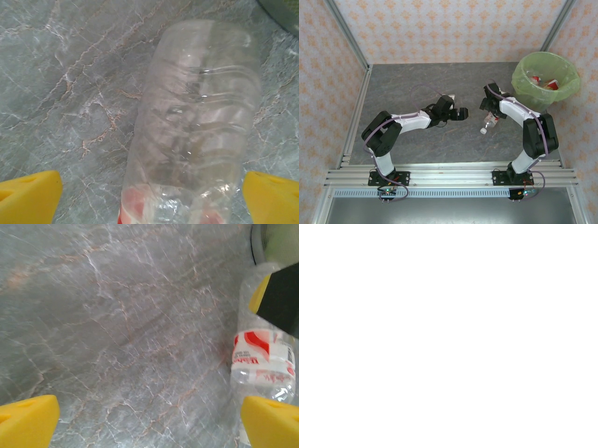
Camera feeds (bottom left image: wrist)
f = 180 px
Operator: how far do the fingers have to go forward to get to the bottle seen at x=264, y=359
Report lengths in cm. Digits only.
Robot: 9.0
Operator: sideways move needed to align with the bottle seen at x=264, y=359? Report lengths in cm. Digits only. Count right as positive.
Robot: 11.7
